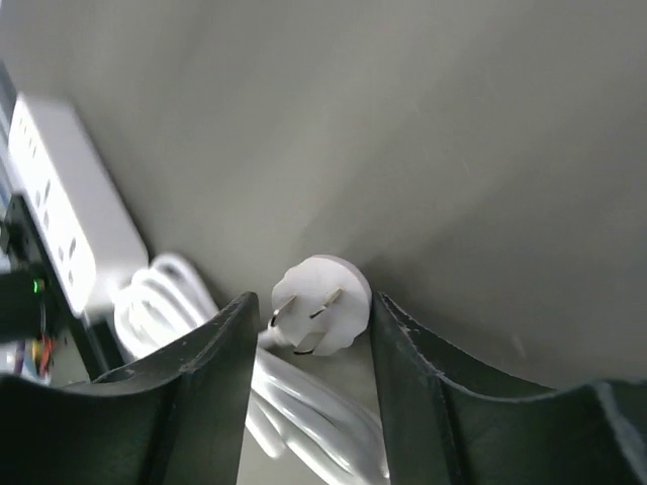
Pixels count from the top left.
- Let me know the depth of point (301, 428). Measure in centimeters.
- Roughly 13.9 cm from the viewpoint.
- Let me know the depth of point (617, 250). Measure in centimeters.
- Roughly 10.4 cm from the viewpoint.
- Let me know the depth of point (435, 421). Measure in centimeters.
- Roughly 6.8 cm from the viewpoint.
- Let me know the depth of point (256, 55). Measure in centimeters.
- Roughly 17.6 cm from the viewpoint.
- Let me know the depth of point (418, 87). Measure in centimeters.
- Roughly 13.3 cm from the viewpoint.
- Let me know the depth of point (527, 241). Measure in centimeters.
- Roughly 11.7 cm from the viewpoint.
